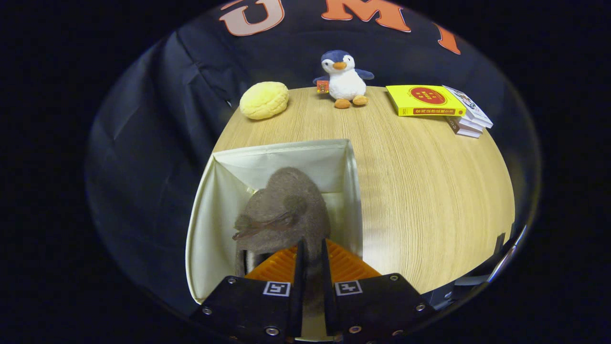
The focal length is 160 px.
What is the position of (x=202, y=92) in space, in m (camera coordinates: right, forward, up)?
(-0.598, 0.575, 0.542)

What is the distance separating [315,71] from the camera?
55.6cm

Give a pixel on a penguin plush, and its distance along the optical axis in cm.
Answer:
[343, 79], 37.6 cm

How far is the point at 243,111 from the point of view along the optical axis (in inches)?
16.83

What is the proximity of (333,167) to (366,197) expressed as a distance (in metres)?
0.14

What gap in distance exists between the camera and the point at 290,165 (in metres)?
0.23

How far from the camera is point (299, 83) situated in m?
0.64

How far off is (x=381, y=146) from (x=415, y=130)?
5.79 inches

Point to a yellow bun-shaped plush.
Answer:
(264, 100)

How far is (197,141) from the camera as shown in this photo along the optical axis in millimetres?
720

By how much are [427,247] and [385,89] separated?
2.093 ft

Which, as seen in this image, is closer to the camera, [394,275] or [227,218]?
[394,275]

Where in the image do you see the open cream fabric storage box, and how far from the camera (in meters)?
(212, 210), 0.208 meters

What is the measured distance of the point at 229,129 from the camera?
1.633ft

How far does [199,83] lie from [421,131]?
1037 millimetres

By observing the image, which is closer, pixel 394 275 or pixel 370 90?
pixel 394 275

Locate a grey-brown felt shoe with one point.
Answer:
[284, 212]

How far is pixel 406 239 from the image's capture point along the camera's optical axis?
0.25 meters

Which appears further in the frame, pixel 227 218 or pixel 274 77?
pixel 274 77

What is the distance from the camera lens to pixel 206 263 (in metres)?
0.16

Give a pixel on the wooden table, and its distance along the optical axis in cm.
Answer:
(429, 191), 28.6 cm

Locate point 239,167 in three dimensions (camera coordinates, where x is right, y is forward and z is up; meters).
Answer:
(-0.118, 0.239, 0.021)
